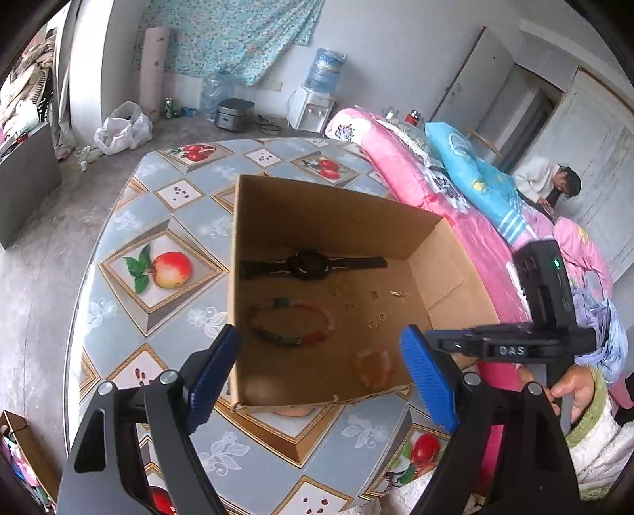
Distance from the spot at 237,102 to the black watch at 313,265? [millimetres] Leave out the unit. 1672
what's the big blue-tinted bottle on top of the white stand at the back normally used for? holding drinking water
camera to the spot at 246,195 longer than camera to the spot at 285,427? Yep
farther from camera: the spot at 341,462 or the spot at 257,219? spot at 257,219
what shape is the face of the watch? The watch face is round.
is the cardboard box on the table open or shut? open
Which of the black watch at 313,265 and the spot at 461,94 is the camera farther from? spot at 461,94
